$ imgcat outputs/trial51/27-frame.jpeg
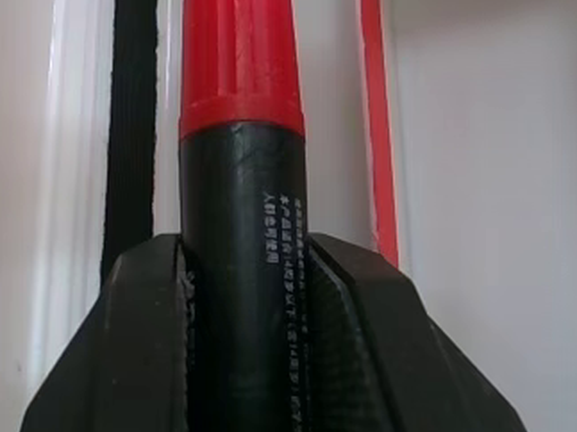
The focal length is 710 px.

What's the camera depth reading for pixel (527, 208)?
~0.11 m
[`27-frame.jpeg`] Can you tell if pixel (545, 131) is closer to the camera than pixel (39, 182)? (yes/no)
yes
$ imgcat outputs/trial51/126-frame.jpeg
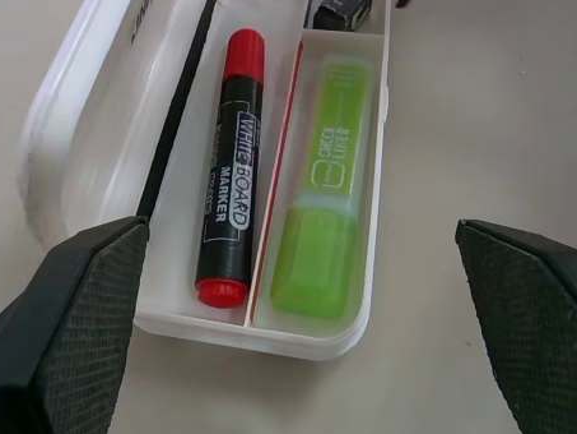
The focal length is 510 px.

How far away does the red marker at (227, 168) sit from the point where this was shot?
~0.18 m
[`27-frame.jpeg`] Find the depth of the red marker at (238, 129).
~0.09 m
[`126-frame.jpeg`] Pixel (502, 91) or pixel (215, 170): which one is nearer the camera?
pixel (215, 170)
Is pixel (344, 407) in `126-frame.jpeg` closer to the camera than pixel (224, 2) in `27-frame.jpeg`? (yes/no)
no
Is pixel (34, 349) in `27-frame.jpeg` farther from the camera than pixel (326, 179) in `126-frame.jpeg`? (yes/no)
no
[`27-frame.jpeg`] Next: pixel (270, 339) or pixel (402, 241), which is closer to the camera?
pixel (270, 339)
